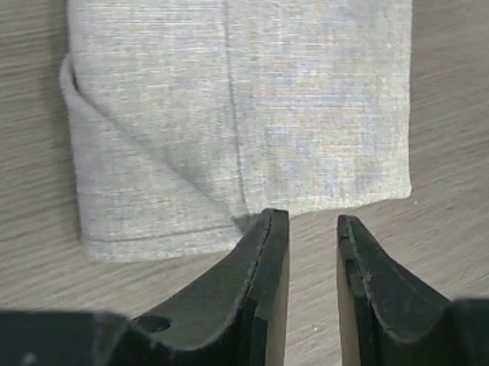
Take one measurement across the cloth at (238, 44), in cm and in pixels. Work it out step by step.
Physical size ≈ 16.2 cm
Opposite edges: (70, 44), (409, 44)
Apparent size = 409 - 70 = 339 px
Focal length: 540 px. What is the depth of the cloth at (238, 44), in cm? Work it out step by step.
Distance from the camera = focal length * physical size / apparent size = 540 * 16.2 / 339 = 25.8 cm
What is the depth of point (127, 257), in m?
0.230
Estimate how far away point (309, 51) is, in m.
0.268
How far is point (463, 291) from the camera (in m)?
0.348
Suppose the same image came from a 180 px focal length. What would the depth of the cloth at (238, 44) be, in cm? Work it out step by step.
Distance from the camera = focal length * physical size / apparent size = 180 * 16.2 / 339 = 8.6 cm
